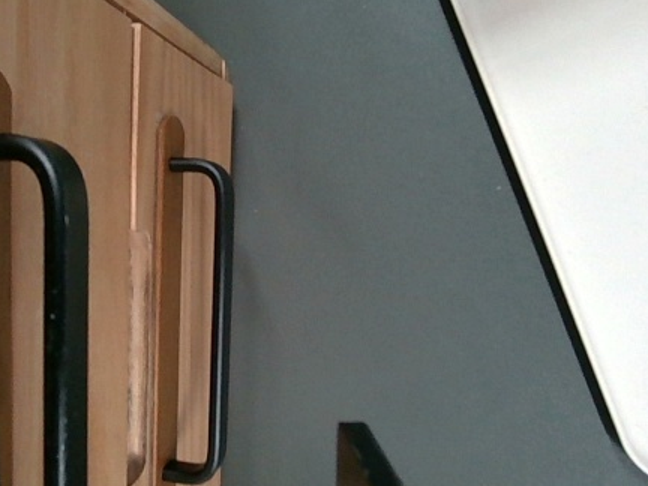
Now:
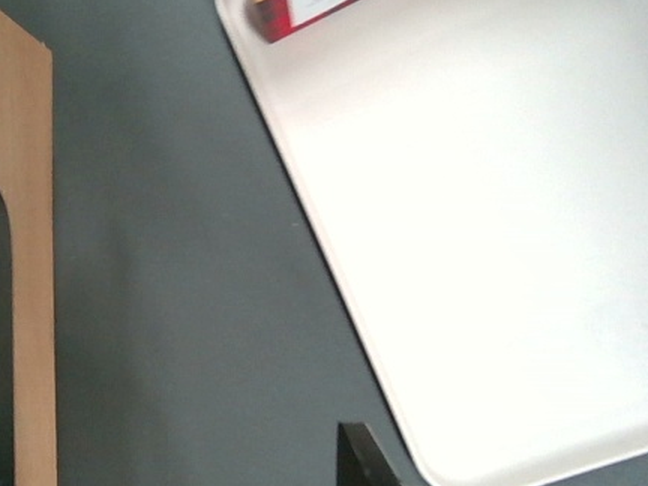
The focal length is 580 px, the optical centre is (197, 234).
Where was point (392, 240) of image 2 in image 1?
[613, 209]
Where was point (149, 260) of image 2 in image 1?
[337, 217]
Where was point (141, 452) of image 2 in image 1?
[318, 405]
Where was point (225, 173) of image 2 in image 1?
[426, 131]
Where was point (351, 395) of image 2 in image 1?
[550, 367]
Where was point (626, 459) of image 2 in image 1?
out of view
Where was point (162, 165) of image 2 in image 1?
[356, 121]
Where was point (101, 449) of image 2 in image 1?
[277, 399]
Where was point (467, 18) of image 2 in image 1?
out of view
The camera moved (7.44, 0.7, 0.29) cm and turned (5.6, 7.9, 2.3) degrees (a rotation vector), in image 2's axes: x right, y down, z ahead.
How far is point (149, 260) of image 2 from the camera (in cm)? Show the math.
In image 1: (337, 217)
Lens distortion: small
Corrected for the turn = (337, 217) rotated by (-5.6, -7.9, -2.3) degrees = (255, 270)
Disparity in x = 255 - 149 = 106 px
Pixels from centre = 255 - 197 = 58 px
Depth = (focal length * move right - pixels from centre * move ahead) / disparity = (580 * 7.44 - 58 * 0.29) / 106 = (4315.2 - 16.82) / 106 = 4298.38 / 106 = 40.6 cm
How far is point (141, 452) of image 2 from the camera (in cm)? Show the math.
In image 1: (318, 405)
Lens distortion: small
Corrected for the turn = (318, 405) rotated by (-5.6, -7.9, -2.3) degrees = (247, 461)
Disparity in x = 247 - 141 = 106 px
Pixels from centre = 247 - 197 = 50 px
Depth = (focal length * move right - pixels from centre * move ahead) / disparity = (580 * 7.44 - 50 * 0.29) / 106 = (4315.2 - 14.5) / 106 = 4300.7 / 106 = 40.6 cm
